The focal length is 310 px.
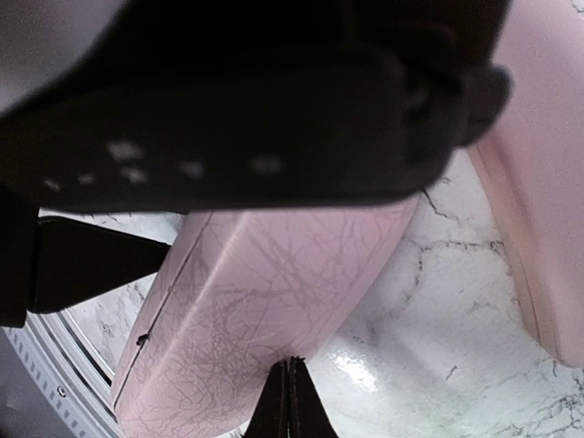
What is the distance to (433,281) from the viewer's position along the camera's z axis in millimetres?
114

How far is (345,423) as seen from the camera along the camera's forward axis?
4.95 inches

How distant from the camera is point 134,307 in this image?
0.502 ft

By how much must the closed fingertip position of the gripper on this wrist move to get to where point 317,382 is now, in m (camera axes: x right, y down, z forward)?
(0.014, 0.023, 0.035)

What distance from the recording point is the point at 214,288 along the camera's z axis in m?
0.07

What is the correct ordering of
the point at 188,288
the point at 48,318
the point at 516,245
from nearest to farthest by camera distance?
the point at 188,288, the point at 516,245, the point at 48,318

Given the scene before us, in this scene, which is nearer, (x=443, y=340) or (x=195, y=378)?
(x=195, y=378)

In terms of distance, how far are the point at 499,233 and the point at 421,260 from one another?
3.5cm

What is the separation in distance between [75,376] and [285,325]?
207 millimetres

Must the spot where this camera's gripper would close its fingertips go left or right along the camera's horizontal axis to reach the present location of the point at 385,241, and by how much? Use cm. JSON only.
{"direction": "right", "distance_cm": 2.8}

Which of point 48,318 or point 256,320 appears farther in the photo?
point 48,318

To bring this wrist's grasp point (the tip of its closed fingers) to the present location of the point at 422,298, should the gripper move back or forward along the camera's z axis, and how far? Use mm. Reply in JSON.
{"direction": "forward", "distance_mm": 22}

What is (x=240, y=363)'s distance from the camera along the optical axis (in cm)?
8.2

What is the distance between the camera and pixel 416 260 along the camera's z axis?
115mm

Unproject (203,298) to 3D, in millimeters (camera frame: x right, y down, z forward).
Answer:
(-19, 19, 70)

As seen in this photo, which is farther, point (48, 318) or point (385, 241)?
point (48, 318)

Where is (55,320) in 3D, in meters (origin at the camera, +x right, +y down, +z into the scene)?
(-0.169, 0.077, 0.181)

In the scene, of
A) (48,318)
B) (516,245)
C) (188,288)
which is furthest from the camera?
(48,318)

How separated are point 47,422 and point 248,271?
0.33 m

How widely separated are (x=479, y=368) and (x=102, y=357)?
21.2cm

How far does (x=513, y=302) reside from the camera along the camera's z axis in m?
0.10

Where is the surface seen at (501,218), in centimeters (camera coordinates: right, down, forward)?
(8.5, 0.1, 10.4)

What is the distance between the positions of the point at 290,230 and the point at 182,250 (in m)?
0.03

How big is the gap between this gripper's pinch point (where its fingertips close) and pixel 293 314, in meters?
0.03

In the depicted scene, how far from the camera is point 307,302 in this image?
0.264 ft

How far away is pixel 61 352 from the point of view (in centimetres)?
18.3

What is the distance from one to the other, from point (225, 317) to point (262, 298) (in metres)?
0.01
